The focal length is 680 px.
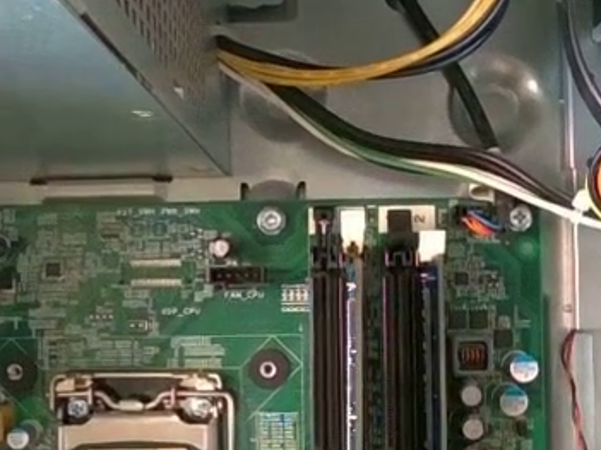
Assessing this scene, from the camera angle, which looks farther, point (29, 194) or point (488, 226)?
point (29, 194)

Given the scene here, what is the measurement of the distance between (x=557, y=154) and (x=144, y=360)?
14.1 centimetres

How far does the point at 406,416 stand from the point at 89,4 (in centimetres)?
13.9

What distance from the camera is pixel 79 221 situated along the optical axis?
0.673 ft

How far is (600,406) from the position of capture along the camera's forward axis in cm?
20.7

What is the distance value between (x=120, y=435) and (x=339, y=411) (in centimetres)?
6.5

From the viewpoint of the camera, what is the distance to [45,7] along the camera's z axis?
0.085 m

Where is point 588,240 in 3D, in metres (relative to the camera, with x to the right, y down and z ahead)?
(0.087, 0.005, 0.203)

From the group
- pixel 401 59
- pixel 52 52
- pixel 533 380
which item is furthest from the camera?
pixel 533 380

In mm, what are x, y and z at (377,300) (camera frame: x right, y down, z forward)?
(21, 21, 187)

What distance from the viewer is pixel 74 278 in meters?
0.203

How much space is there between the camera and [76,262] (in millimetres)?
204

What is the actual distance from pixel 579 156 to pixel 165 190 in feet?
0.416

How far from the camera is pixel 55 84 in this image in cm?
11.7

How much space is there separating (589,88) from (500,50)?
0.256 feet

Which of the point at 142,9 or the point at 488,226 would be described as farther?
the point at 488,226

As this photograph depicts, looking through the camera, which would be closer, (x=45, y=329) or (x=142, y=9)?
(x=142, y=9)

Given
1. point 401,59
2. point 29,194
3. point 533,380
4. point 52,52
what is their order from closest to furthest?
point 52,52, point 401,59, point 533,380, point 29,194

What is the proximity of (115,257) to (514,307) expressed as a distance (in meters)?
0.119

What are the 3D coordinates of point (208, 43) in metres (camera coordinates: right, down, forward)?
(-0.024, -0.047, 0.180)

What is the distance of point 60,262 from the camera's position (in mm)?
204

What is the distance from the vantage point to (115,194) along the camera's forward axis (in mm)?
210

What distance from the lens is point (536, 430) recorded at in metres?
0.190
